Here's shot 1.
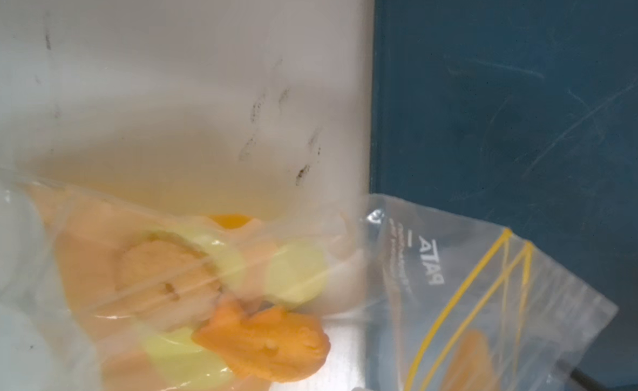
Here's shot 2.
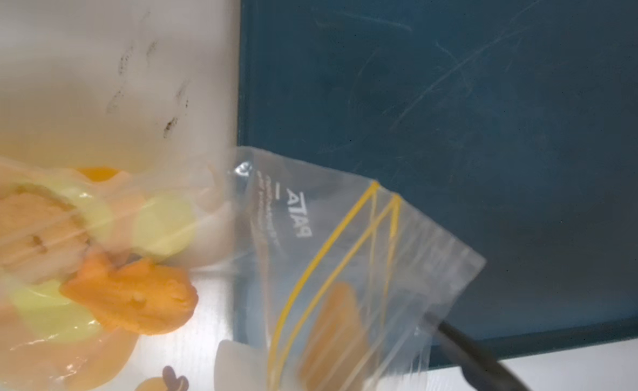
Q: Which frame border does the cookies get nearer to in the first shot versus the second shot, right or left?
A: right
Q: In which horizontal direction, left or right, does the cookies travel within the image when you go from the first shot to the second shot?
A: left
